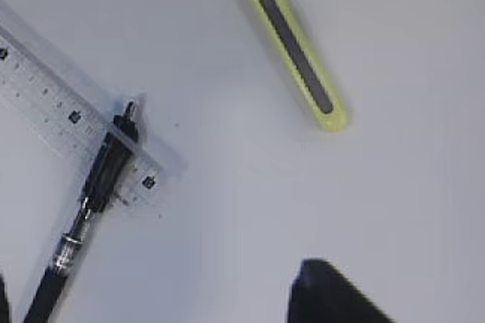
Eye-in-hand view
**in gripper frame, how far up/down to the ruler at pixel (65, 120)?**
For the arm to point straight at the ruler at pixel (65, 120), its up/down shift in the gripper frame is 0.075 metres down.

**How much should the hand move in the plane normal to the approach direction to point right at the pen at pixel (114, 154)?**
To center the pen at pixel (114, 154) on the tool axis, the gripper moves 0.010 metres left and 0.088 metres down.

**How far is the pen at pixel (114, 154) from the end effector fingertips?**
The Euclidean distance from the gripper fingertips to the pen at pixel (114, 154) is 0.243 metres.

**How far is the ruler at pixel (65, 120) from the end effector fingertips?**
The Euclidean distance from the gripper fingertips to the ruler at pixel (65, 120) is 0.252 metres.

